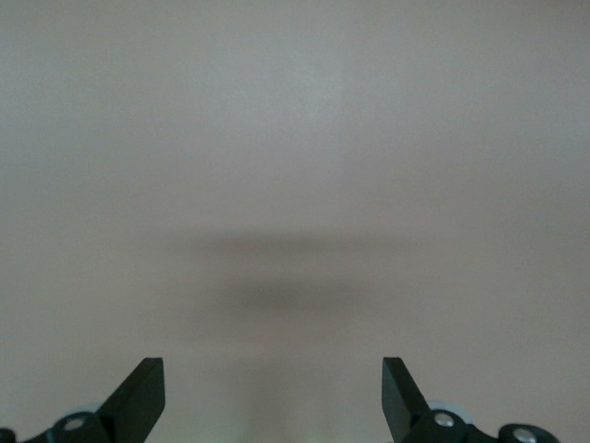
distance camera the surface at <374, 46>
I need it in mm. A rough figure will do.
=> 521 millimetres
Compute the norm of the vector from the surface at <304, 319> to the surface at <184, 67>. I need it in mm. A rough figure will do.
=> 423 millimetres
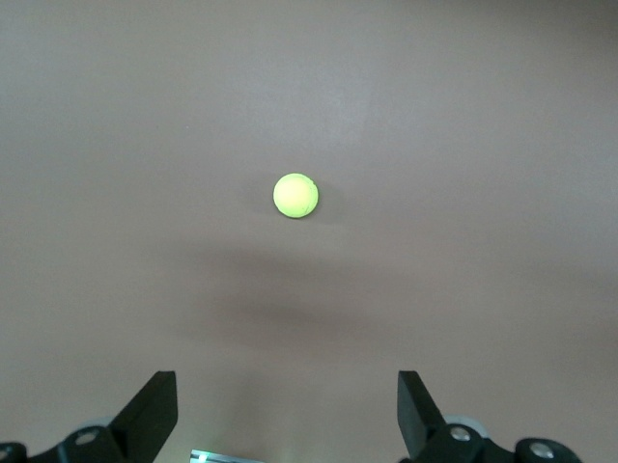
distance camera the surface at <128, 95>
I need it in mm. A rough figure will do.
=> 564 millimetres
Compute the norm of the vector from the surface at <128, 95> to the surface at <268, 301>. I need it in mm. A rough figure will do.
=> 386 millimetres
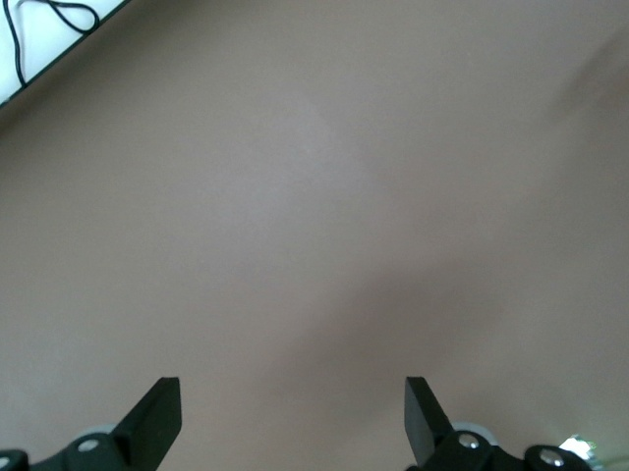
distance camera the surface at <150, 85>
I need it in mm. A rough figure will do.
=> 539 millimetres
Compute the norm of the vector from the surface at <154, 442> to the surface at <176, 76>. I need it in mm. A rough figure will do.
=> 530 millimetres
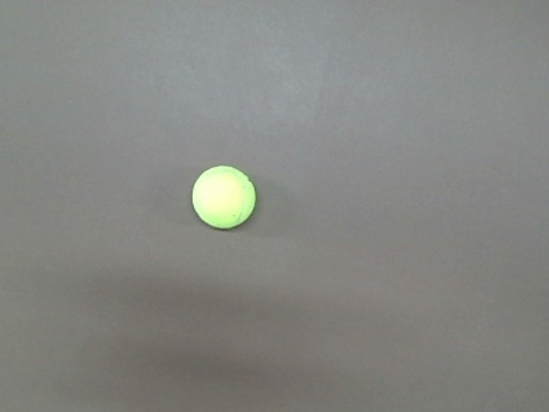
distance camera the surface at <189, 207>
I need it in mm. A rough figure will do.
=> 594 millimetres
Compute the norm of the vector from the surface at <450, 95> to the surface at <189, 207>. I need it in mm. A rough figure will do.
=> 308 millimetres
